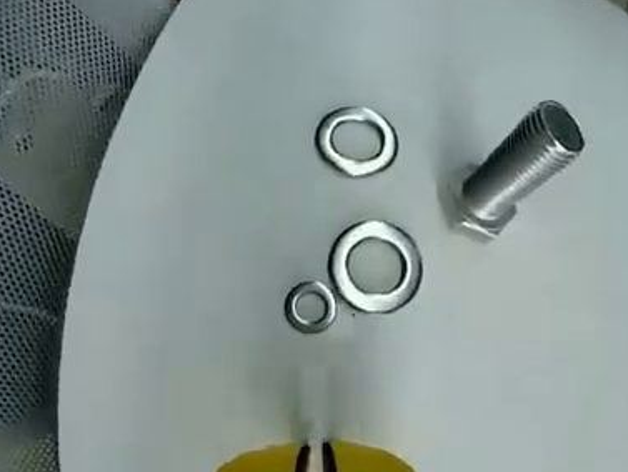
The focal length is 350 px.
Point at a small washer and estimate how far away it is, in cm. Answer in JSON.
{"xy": [309, 306], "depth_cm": 13.2}
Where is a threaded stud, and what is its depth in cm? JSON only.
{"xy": [517, 174], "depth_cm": 9.3}
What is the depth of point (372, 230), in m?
0.135
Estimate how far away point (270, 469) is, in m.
0.090
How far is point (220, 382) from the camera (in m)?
0.129
